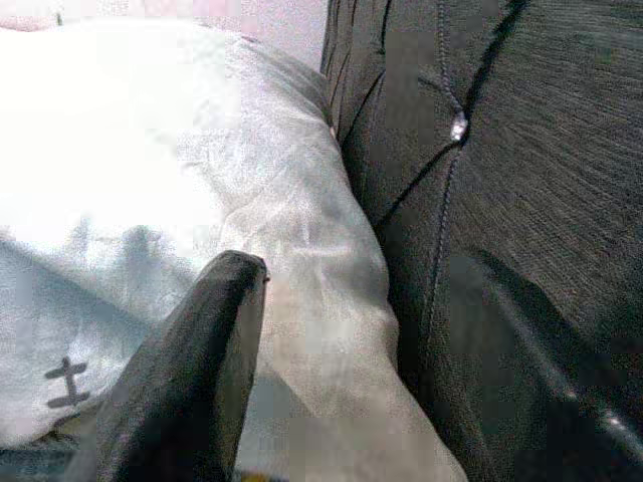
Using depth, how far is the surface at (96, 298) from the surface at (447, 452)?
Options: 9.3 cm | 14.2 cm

14.2 cm

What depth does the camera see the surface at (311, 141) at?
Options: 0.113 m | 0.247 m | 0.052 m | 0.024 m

0.247 m

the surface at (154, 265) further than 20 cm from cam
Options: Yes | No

No

